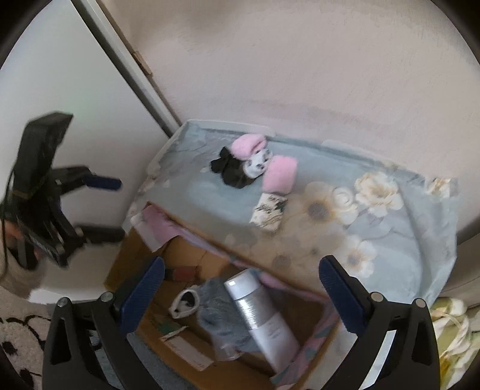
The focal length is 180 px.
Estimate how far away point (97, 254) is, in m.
0.378
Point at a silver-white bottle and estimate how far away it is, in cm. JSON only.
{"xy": [261, 317], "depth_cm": 17.8}
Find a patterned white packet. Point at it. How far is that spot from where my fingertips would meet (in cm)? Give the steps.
Where the fingertips would meet: pixel (240, 255), depth ≈ 12.9 cm
Patterned white packet: pixel (268, 211), depth ≈ 31.6 cm
Ahead = object depth − fingertip depth = 31.6 − 12.9 = 18.7 cm
Right of the fingertips ≈ 5.0 cm
Down from the fingertips ≈ -2.5 cm
Distance = √(ahead² + right² + down²) = √(18.7² + 5.0² + (-2.5)²) = 19.5 cm
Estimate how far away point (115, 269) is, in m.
0.259
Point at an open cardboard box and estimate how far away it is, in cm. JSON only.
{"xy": [125, 254], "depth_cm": 27.3}
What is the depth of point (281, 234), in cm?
29.0
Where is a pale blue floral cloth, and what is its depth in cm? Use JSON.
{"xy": [375, 225], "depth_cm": 24.2}
